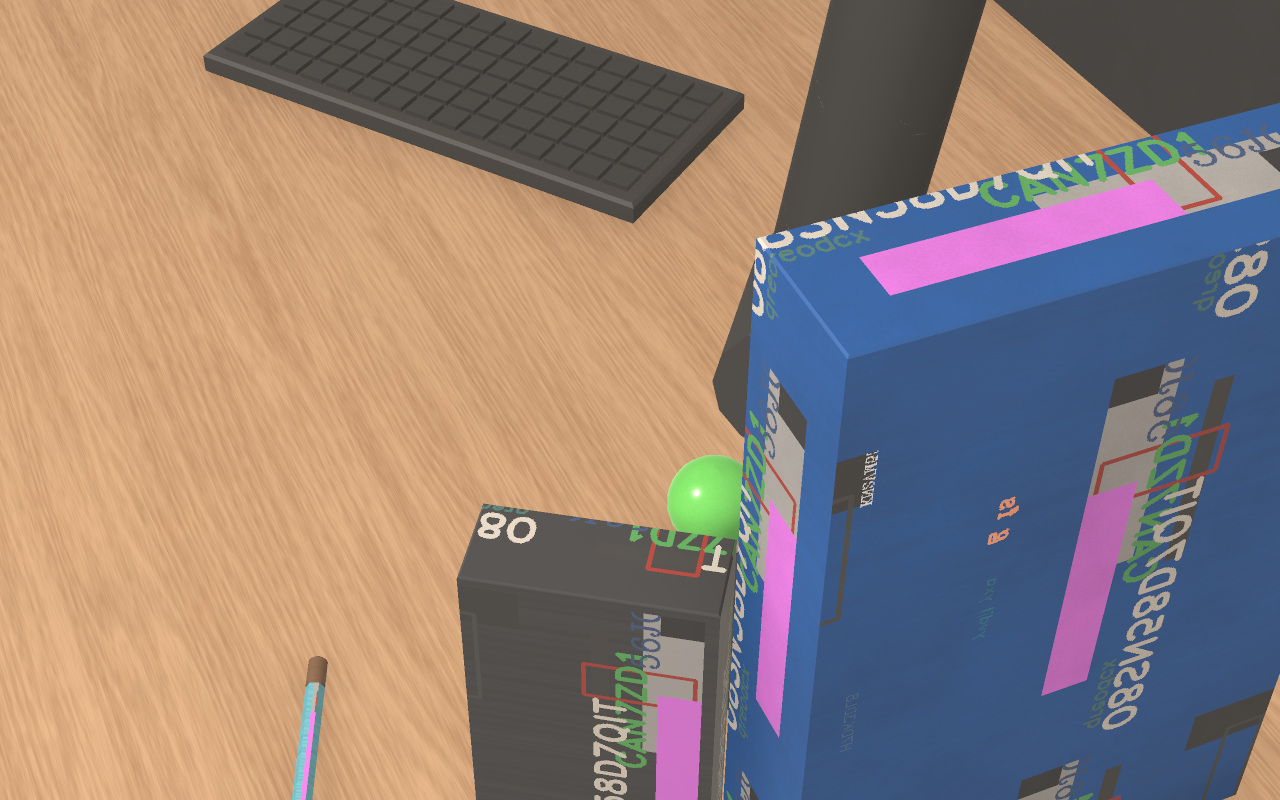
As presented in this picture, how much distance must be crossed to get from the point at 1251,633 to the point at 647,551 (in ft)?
0.759

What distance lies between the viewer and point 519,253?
1.034 meters

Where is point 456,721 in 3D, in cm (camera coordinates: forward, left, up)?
(80.0, 7.7, -13.5)

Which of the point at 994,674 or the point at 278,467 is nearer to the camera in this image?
the point at 994,674

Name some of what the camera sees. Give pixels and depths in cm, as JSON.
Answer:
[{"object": "keyboard", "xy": [487, 94], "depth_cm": 111.8}]

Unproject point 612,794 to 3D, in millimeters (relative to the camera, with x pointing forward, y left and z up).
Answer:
(685, 10, -141)

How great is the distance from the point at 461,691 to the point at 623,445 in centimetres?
16.6

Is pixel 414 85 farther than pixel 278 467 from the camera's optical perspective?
Yes

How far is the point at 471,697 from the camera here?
2.173 ft

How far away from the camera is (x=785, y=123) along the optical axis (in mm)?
1126

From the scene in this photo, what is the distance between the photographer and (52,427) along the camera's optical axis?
93.1 centimetres

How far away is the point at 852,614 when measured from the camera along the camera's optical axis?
0.587m

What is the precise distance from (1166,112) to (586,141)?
45.2cm

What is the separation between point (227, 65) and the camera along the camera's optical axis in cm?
114.8

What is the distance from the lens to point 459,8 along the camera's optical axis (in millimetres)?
1187

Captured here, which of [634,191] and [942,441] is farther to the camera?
[634,191]

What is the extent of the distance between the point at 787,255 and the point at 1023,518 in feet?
0.391

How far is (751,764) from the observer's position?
2.252ft
